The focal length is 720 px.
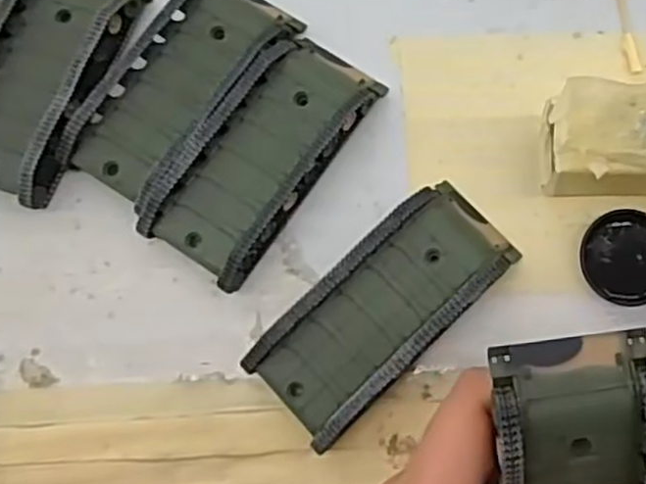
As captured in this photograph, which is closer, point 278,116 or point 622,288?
point 622,288

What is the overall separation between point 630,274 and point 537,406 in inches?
3.95

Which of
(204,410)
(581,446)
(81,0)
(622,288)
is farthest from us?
(81,0)

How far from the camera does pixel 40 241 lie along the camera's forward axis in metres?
0.311

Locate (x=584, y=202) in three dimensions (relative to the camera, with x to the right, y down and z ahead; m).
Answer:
(0.102, -0.015, 0.267)

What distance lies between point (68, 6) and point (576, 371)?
0.250 m

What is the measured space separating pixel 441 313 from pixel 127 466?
0.118m

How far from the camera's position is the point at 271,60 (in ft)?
0.948

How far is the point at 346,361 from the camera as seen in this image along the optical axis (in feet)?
0.867

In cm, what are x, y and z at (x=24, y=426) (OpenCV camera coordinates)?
(-9.8, 6.2, 29.2)

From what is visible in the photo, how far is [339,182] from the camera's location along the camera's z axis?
29.0 cm

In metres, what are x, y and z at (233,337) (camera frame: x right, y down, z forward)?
(-0.030, 0.034, 0.288)

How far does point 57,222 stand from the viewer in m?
0.312

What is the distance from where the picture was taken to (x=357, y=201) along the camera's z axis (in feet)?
0.941

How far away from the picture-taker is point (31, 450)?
11.29 inches

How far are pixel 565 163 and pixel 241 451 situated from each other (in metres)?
0.152

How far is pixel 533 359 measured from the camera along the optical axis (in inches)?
7.20

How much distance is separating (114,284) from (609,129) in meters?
0.195

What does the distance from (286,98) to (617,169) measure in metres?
0.130

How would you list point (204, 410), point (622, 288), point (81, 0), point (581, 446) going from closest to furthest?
point (581, 446) < point (622, 288) < point (204, 410) < point (81, 0)

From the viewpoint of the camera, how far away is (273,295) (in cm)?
28.7

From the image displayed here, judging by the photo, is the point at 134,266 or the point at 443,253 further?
the point at 134,266

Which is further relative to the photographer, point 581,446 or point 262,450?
point 262,450
